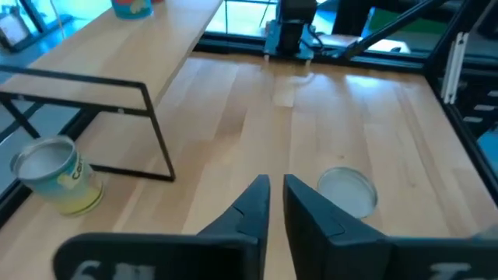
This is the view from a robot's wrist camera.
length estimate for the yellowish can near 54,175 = 11.2 cm
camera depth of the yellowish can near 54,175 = 29.1 cm
